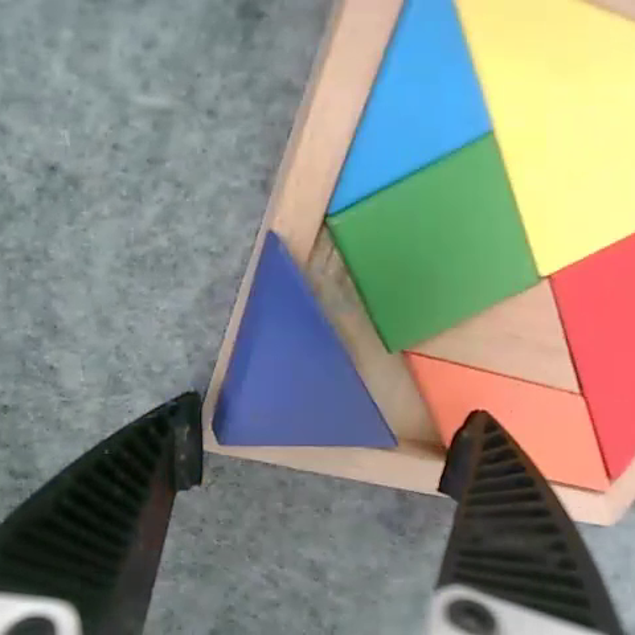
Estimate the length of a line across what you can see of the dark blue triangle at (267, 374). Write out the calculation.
True span ~ 3.3 cm
Edge pixels: (215, 404), (338, 336)
Span in pixels = sqrt((338 - 215)**2 + (404 - 336)**2) = 141 px
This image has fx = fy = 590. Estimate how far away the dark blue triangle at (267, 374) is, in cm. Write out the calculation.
Distance = focal length * true span / span in pixels = 590 * 3.3 / 141 = 13.8 cm
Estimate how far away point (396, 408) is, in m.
0.150
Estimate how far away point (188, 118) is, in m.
0.118
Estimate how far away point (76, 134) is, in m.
0.118
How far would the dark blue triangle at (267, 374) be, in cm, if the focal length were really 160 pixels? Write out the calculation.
Distance = focal length * true span / span in pixels = 160 * 3.3 / 141 = 3.7 cm
